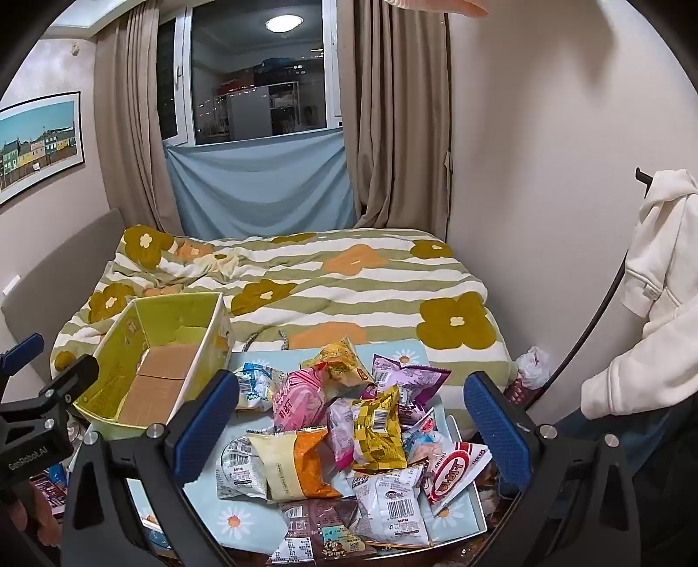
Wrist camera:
Question: what is distance of the point at x=455, y=244 to the camera
Answer: Roughly 1.424 m.

Question: hey which is further back, the point at x=534, y=231 or the point at x=225, y=293
Answer: Probably the point at x=225, y=293.

Question: distance camera the point at x=213, y=149
Answer: 1.301 m.

Question: Between the point at x=187, y=206 and the point at x=157, y=181, which is nearer the lens?
Answer: The point at x=157, y=181 sits closer.

Question: What distance is there between the point at x=225, y=293 and the point at x=157, y=181?
Answer: They're about 0.926 m apart.

Question: Give me the direct distance from the point at x=213, y=149 to the point at x=218, y=270.
Answer: 0.836 m

Question: Give the depth of the point at x=218, y=270 relative to the camera.
Answer: The point at x=218, y=270 sits about 1.119 m away.

